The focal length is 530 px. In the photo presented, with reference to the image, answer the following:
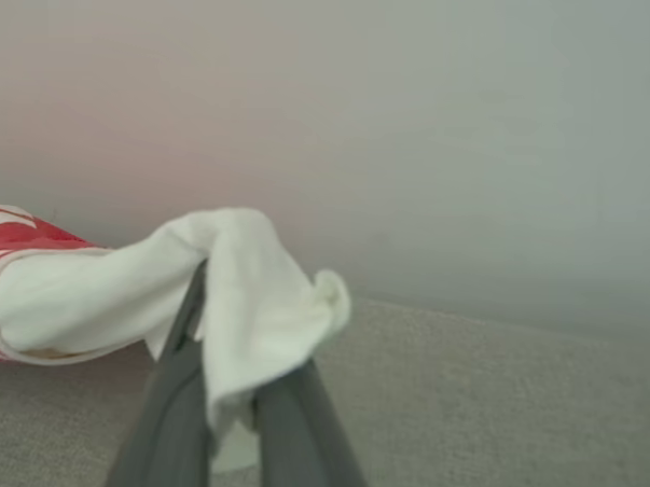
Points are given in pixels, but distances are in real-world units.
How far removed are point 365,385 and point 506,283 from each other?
0.241 metres

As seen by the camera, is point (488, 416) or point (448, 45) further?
point (448, 45)

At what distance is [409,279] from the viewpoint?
469 millimetres

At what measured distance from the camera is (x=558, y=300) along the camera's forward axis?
0.472 meters

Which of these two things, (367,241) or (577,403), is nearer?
(577,403)

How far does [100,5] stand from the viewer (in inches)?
12.62

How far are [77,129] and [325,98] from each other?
0.193 metres

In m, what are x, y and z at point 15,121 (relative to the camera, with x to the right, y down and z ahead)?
(-0.244, -0.098, 0.381)

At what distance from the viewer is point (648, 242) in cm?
42.6

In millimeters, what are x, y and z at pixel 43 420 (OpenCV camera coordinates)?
(-125, 80, 217)

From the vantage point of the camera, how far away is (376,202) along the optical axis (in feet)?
1.364

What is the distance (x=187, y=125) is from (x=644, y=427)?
322 millimetres

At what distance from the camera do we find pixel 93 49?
1.114 ft

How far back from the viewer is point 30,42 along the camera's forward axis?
0.337 metres

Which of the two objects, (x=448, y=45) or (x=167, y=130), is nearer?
(x=448, y=45)

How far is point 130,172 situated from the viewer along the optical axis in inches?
16.08

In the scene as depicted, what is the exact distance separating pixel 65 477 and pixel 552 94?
34.4cm

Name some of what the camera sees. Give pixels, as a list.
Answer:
- white sleeve [78, 302]
